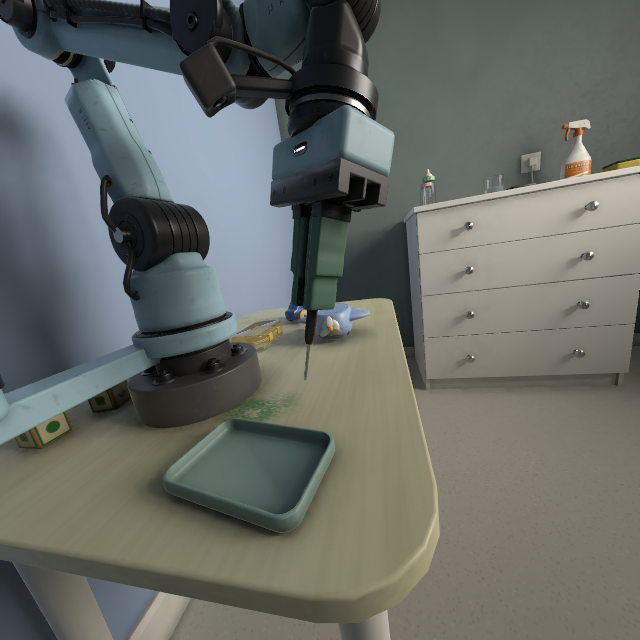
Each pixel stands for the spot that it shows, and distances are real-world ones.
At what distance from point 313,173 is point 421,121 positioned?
1.600m

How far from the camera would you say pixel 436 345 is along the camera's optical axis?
3.945ft

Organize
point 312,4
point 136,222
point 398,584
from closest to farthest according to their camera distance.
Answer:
point 398,584
point 312,4
point 136,222

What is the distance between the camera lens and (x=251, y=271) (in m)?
1.045

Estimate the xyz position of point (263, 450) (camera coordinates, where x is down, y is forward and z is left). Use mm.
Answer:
(113, 227, 49)

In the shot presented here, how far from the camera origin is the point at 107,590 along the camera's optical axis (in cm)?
44.8

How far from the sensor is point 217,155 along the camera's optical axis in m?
0.886

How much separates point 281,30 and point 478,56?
1.690 metres

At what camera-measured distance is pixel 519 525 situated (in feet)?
2.114

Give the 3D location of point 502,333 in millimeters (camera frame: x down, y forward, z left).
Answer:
(58, 1129, -788)

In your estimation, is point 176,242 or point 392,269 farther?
point 392,269

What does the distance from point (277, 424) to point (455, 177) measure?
1630mm

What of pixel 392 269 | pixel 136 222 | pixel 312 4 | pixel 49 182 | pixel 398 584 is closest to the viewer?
pixel 398 584

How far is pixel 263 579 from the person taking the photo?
0.446ft

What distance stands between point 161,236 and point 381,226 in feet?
4.742

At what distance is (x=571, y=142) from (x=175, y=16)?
1.811m

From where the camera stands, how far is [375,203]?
190mm

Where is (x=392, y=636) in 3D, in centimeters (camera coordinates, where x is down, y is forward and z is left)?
(59.6, 49.3, -13.7)

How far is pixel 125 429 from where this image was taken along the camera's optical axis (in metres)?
0.300

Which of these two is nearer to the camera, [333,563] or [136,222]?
[333,563]

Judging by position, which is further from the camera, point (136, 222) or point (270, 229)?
point (270, 229)

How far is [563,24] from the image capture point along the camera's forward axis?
45.86 inches

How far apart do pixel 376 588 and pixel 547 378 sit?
1.440 metres
